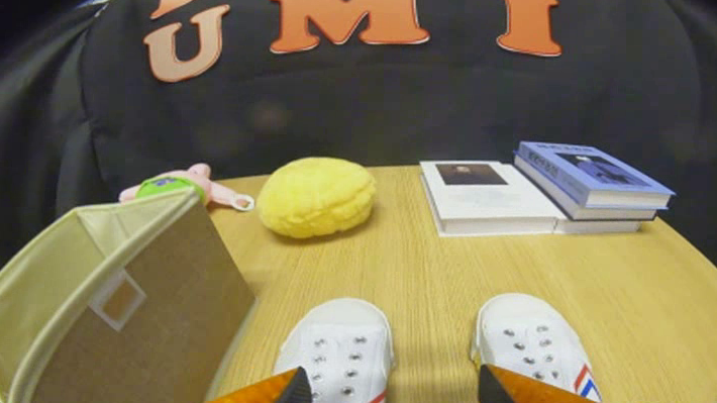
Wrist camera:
Were the wrist camera rolled upside down about its lens axis, would the white book show up to the right or left of the yellow round plush? -> left
If the white book were turned to face the yellow round plush, would it be facing to the right or left in the photo? -> left
Suppose the gripper picks items starting from the bottom of the frame and working up. Which of the yellow round plush or the white shoe does it pick second? -> the yellow round plush
If the hand sits mid-frame, which side of it, left or right, has less room to spare because of the white shoe? -> right
To slip past the white shoe without contact, should the gripper travel along the left or right part of the frame? -> left
If the picture were mirrored top-to-bottom, would the white book then sit nearer the bottom edge than the white shoe? -> yes
